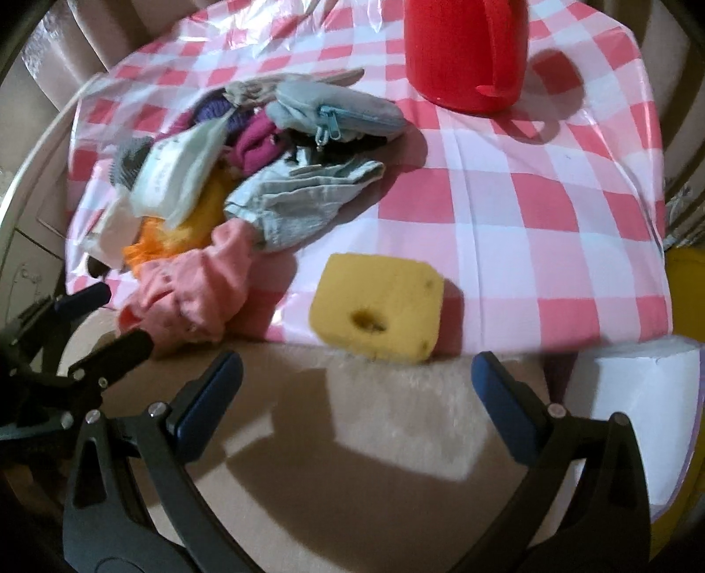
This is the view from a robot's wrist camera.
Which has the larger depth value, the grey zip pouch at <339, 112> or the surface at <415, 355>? It would be the grey zip pouch at <339, 112>.
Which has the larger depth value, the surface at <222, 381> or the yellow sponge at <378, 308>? It would be the yellow sponge at <378, 308>.
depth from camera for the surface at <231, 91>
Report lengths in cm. About 19.4 cm from the camera.
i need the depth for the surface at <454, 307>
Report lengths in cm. It's roughly 16.0 cm from the lens.
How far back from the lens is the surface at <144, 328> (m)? It's about 0.135 m away.
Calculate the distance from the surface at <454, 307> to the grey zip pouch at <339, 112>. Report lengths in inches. It comes to 5.6 in.
